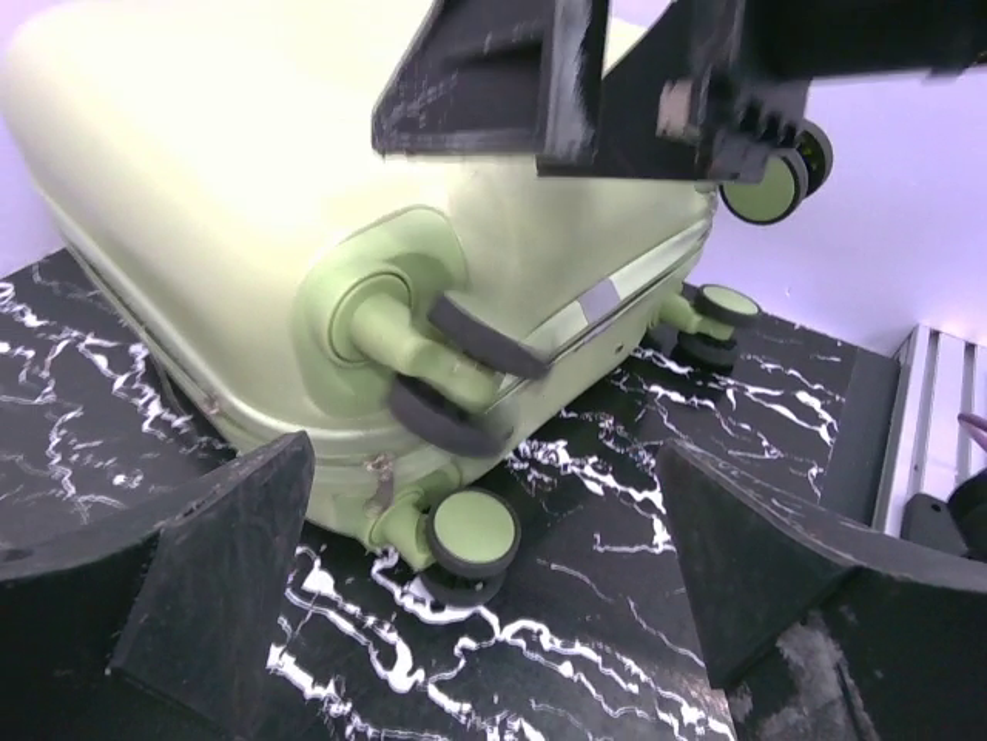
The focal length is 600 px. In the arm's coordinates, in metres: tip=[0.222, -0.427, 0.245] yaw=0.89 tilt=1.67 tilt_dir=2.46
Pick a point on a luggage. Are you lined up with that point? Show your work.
Luggage: pixel (230, 199)
Going straight down, the gripper lands at: (470, 736)
Gap right in the picture ≈ -0.110 m
Gap up in the picture ≈ 0.141 m
Picture right, in the arm's axes = (cos(yaw), sin(yaw)) = (cos(0.89), sin(0.89)) = (0.629, 0.777)
Picture up, in the arm's axes = (-sin(yaw), cos(yaw)) = (-0.777, 0.629)
Move = gap right × picture right + gap up × picture up = -0.110 × (0.629, 0.777) + 0.141 × (-0.777, 0.629) = (-0.179, 0.003) m
New position = tip + move = (0.222, -0.427) + (-0.179, 0.003) = (0.043, -0.424) m
Distance to move = √((-0.179)² + 0.003²) = 0.179 m
Lined up (within 0.02 m)? 0.179 ≥ 0.02, so no
